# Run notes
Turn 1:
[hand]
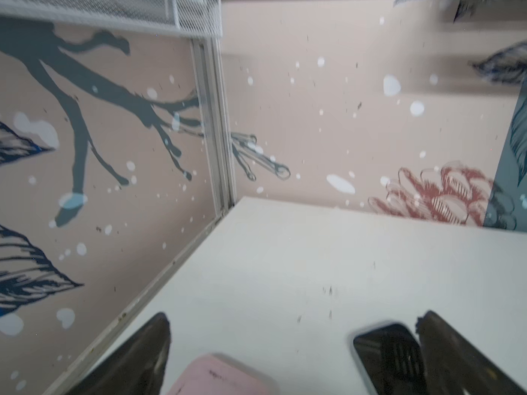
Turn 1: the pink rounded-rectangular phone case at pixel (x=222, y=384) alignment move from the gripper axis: left by 6.3 centimetres and down by 16.9 centimetres
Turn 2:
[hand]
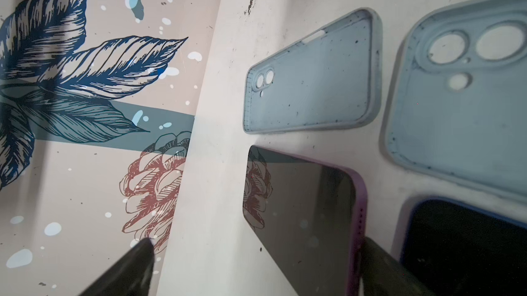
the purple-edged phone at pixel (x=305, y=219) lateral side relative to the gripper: right
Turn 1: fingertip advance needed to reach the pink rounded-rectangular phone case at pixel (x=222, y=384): 6.3 centimetres
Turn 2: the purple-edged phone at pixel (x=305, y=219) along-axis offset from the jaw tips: 4.3 centimetres
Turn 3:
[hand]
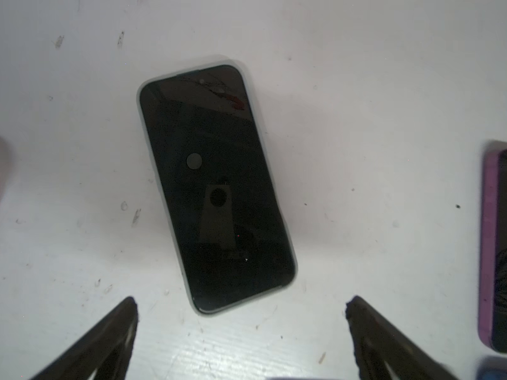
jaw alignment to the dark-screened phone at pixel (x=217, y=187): left by 1.5 centimetres and up by 2.4 centimetres
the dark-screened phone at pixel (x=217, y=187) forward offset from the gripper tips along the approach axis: 6.2 centimetres
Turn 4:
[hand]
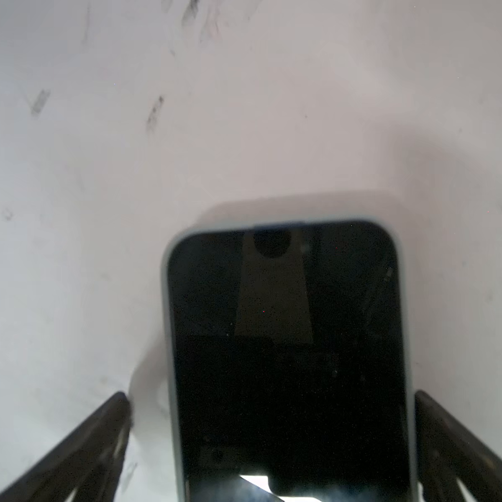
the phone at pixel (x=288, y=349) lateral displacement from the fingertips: right by 0.6 centimetres
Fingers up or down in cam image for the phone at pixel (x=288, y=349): up
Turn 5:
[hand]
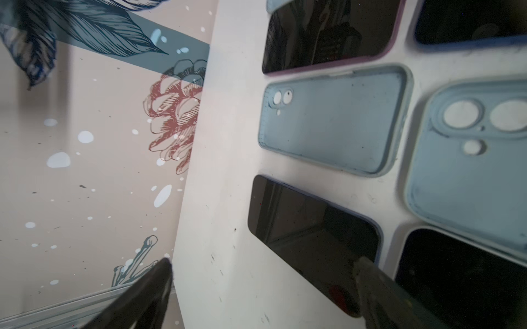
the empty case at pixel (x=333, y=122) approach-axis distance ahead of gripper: 10.0 centimetres
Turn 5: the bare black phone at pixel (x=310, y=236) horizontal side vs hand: right
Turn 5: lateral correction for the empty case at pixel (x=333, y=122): right
